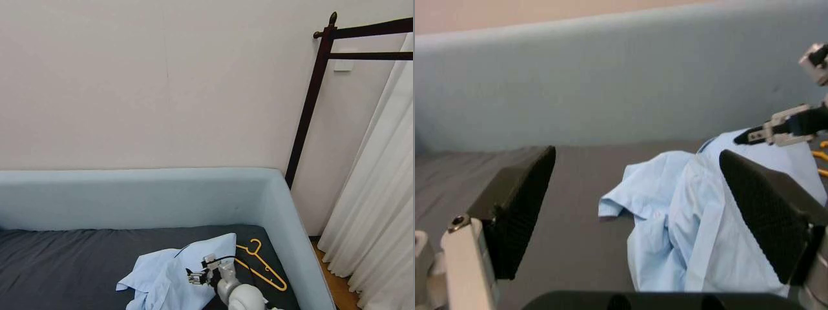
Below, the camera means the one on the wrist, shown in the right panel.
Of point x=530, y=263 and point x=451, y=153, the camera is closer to point x=530, y=263.
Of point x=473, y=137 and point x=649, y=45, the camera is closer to point x=649, y=45.
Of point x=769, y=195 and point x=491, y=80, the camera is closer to point x=769, y=195.
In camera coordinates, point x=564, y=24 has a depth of 803 millimetres.
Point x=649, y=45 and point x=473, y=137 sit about 822 millimetres from each other.
